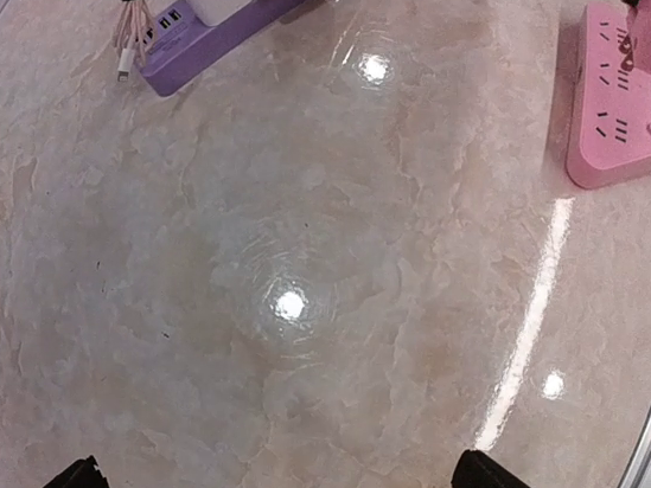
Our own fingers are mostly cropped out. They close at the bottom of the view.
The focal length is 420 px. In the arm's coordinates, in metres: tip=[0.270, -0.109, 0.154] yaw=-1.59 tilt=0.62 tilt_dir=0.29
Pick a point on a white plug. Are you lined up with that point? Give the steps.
White plug: at (215, 8)
Spot straight below the gripper: (329, 393)
Gap right in the image ≈ -0.058 m
Gap up in the image ≈ 0.243 m
Image right, in the arm's axes = (cos(yaw), sin(yaw)) = (cos(-1.59), sin(-1.59)) = (-0.019, -1.000)
Image up, in the arm's axes = (-sin(yaw), cos(yaw)) = (1.000, -0.019)
Move = gap right × image right + gap up × image up = -0.058 × (-0.019, -1.000) + 0.243 × (1.000, -0.019) = (0.244, 0.053) m
Goal = tip + move = (0.270, -0.109) + (0.244, 0.053) = (0.514, -0.056) m
Distance to move = √(0.244² + 0.053²) = 0.250 m
Lined up (within 0.02 m)? 0.250 ≥ 0.02, so no
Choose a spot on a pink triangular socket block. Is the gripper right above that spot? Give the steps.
Pink triangular socket block: at (610, 139)
Spot straight below the gripper: (329, 393)
Gap right in the image ≈ 0.183 m
Gap up in the image ≈ 0.141 m
Image right, in the arm's axes = (cos(yaw), sin(yaw)) = (cos(-1.59), sin(-1.59)) = (-0.019, -1.000)
Image up, in the arm's axes = (-sin(yaw), cos(yaw)) = (1.000, -0.019)
Move = gap right × image right + gap up × image up = 0.183 × (-0.019, -1.000) + 0.141 × (1.000, -0.019) = (0.138, -0.186) m
Goal = tip + move = (0.270, -0.109) + (0.138, -0.186) = (0.408, -0.295) m
Distance to move = √(0.138² + (-0.186)²) = 0.232 m
Lined up (within 0.02 m)? 0.232 ≥ 0.02, so no
